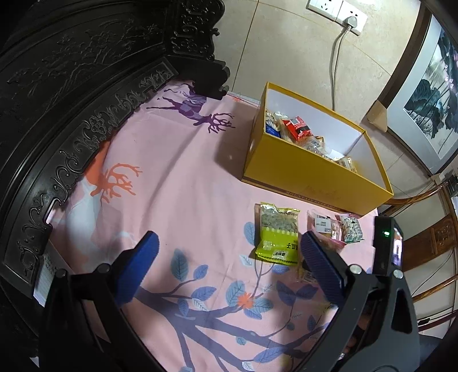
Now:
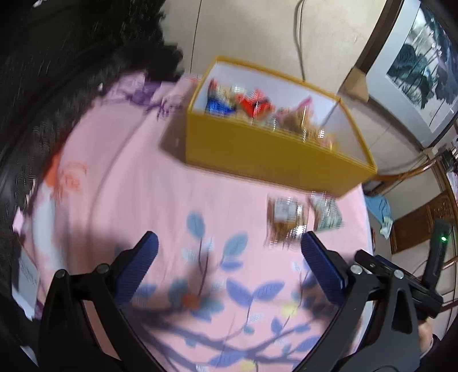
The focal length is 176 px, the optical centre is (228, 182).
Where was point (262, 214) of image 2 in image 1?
[303, 227]
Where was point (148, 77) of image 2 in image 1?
[193, 91]
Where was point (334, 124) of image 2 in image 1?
[359, 152]
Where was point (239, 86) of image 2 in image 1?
[281, 112]
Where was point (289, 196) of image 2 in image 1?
[324, 213]
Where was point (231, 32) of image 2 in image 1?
[275, 58]
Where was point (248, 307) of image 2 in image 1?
[291, 306]
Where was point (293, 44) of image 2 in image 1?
[328, 76]
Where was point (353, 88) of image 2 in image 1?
[375, 120]
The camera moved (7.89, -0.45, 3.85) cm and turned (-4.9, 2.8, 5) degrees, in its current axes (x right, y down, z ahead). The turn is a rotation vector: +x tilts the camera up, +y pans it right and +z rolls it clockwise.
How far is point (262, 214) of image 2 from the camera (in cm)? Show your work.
Match in image 1: (303, 227)
Lens distortion: too large to triangulate
Depth by eye ≈ 27.8 cm
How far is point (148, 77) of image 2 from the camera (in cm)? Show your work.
Match in image 1: (193, 91)
Lens distortion: too large to triangulate
Depth by eye ≈ 41.0 cm
